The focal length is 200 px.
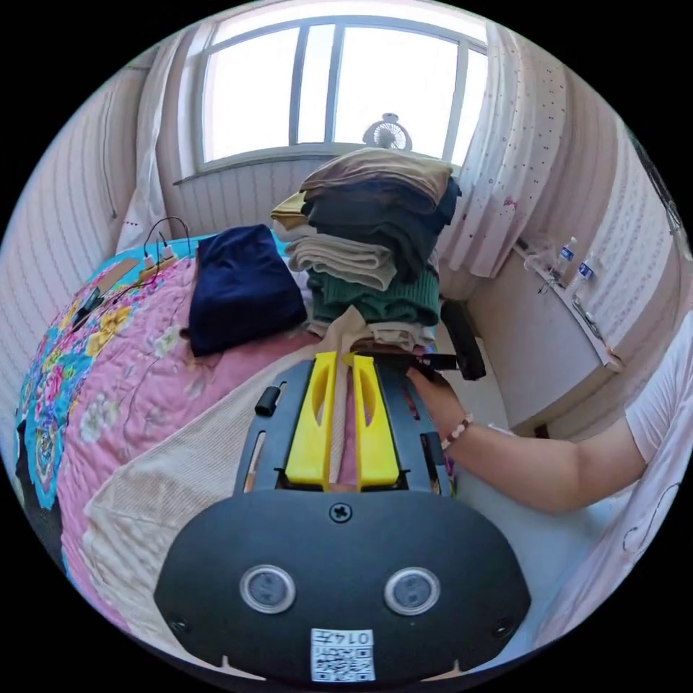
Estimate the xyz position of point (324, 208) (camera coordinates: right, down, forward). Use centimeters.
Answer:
(-3.8, -21.2, 25.4)

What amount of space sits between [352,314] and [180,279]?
0.672 m

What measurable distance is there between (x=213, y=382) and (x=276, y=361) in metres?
0.125

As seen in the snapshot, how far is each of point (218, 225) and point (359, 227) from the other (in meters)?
1.626

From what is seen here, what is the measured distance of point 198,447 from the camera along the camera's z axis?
24.1cm

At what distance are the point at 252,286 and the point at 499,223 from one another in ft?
4.750

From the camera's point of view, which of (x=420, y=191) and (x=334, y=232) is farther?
(x=334, y=232)

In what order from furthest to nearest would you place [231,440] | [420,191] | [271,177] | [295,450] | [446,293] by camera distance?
[446,293] → [271,177] → [231,440] → [420,191] → [295,450]

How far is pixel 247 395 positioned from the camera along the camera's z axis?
0.305m

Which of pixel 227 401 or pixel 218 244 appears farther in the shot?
pixel 218 244

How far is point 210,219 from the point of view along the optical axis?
45.53 inches

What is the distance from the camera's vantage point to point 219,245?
1.393 feet

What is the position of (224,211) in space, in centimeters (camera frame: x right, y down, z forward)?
(-94.4, -106.5, 112.5)

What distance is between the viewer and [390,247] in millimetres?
262

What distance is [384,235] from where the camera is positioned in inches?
9.89

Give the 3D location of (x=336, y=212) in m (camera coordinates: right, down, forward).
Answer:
(-0.019, -0.201, 0.251)

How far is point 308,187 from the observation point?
0.832ft

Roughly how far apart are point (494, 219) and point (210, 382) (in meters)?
1.581

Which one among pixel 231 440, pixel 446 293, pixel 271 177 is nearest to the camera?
pixel 231 440

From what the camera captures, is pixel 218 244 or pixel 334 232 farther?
pixel 218 244

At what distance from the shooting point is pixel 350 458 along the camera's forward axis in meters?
0.260

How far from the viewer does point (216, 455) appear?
239mm

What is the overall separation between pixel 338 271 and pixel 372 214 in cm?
12.2
